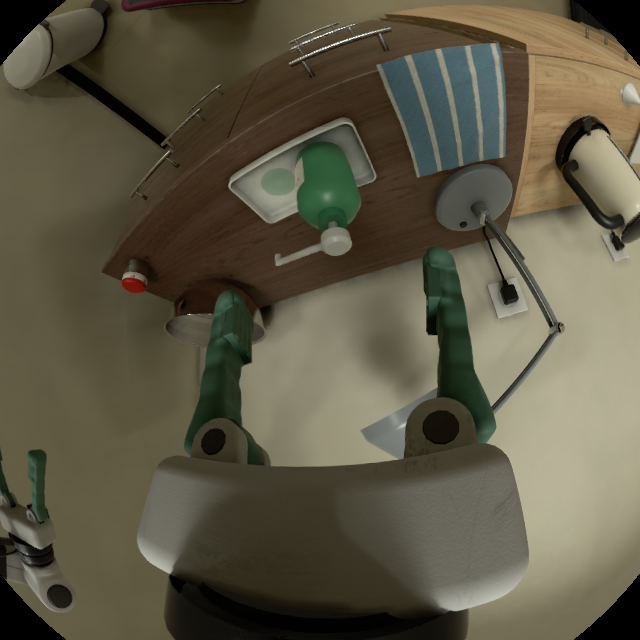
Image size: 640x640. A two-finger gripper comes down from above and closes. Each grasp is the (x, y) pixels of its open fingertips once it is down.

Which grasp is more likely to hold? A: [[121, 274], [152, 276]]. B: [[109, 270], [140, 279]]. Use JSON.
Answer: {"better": "A", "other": "finger_hits_object"}

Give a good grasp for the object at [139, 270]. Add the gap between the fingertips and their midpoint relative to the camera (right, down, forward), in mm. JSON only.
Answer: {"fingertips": [[120, 271], [152, 279]], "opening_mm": 81, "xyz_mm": [-403, -98, 430]}

